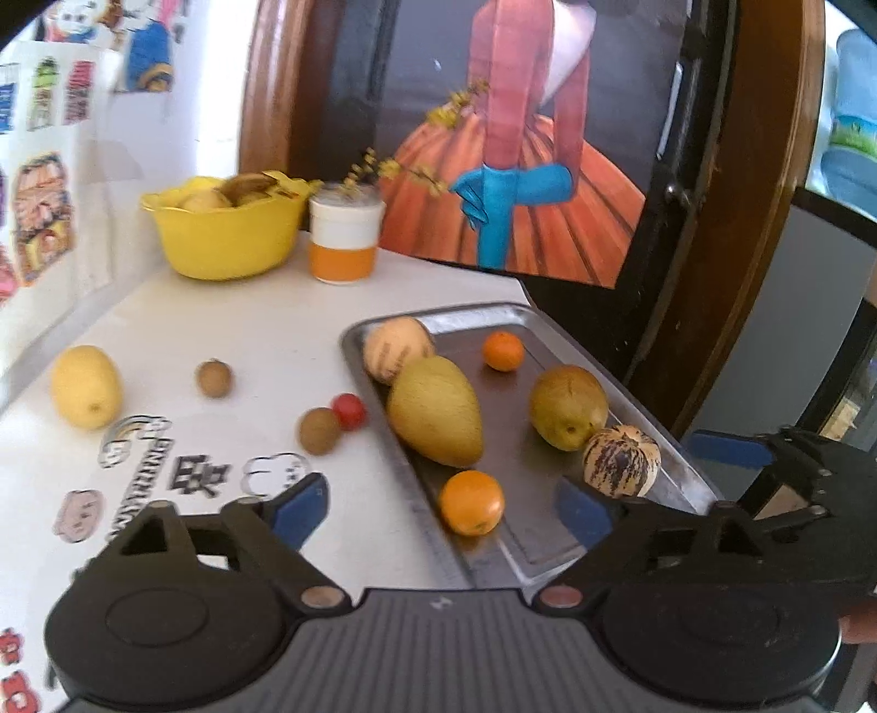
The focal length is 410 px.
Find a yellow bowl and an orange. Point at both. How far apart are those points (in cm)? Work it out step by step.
Yellow bowl: pixel (223, 243), depth: about 35.0 cm
Orange: pixel (470, 498), depth: about 19.7 cm
Difference across the image: about 30.4 cm
Depth difference = 35.0 - 19.7 = 15.3 cm
Total distance = sqrt(difference across the image^2 + depth difference^2) = sqrt(30.4^2 + 15.3^2) = 34.0 cm
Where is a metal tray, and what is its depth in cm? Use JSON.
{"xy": [531, 545], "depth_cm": 20.6}
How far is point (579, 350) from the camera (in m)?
0.348
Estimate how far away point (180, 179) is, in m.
0.410
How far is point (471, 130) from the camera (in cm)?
65.2
